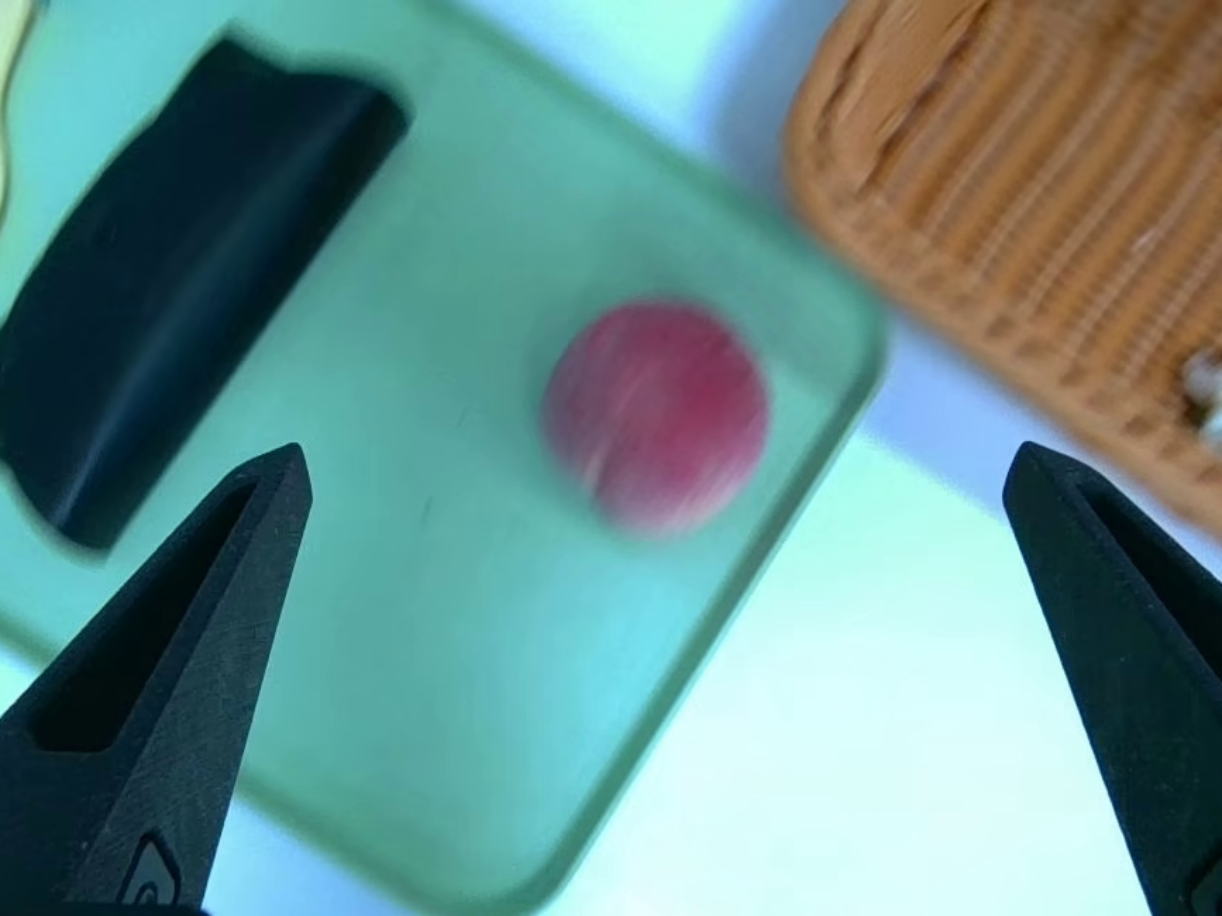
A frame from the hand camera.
Measured side to side, is the red peach larger than 3cm? (Y/N)
=> Y
Is the red peach nearer the camera than the tray located at <502, 632>, or is it the reverse?
=> The red peach
